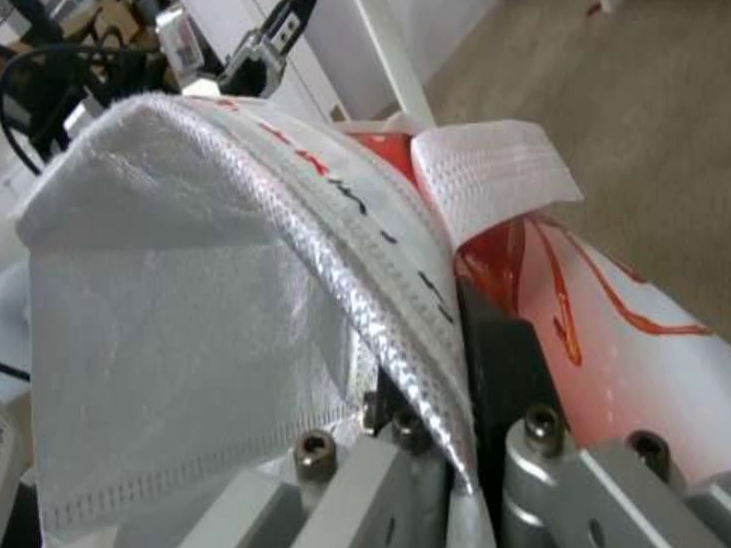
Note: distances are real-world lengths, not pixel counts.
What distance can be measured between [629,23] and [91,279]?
46.04 inches

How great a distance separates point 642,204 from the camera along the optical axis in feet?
2.550

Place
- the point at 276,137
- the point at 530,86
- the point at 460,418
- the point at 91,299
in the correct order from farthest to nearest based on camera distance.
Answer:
the point at 530,86, the point at 91,299, the point at 276,137, the point at 460,418

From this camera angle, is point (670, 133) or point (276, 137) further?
point (670, 133)

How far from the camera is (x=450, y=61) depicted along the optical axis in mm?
1468

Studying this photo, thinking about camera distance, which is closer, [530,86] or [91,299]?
[91,299]

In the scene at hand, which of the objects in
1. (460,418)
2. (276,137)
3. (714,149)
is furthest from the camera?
(714,149)

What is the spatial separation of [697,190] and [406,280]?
81.3cm

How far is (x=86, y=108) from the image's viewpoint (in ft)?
1.336

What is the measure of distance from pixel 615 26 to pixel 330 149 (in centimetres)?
116.3

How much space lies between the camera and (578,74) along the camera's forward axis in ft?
3.471

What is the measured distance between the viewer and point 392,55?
38.24 inches

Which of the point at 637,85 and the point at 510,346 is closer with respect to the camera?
the point at 510,346

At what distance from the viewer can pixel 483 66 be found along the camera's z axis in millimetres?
1334

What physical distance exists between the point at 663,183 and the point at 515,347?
32.21 inches

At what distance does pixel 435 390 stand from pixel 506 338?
0.030 meters

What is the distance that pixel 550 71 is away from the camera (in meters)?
1.132

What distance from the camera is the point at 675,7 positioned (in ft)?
3.173

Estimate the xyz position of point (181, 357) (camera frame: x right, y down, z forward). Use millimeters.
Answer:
(-70, 24, 194)

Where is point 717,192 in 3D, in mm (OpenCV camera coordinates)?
(541, -94, 701)

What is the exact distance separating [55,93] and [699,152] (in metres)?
0.868

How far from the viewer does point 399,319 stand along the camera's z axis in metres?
0.096

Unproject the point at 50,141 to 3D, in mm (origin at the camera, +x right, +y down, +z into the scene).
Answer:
(-242, -77, 399)
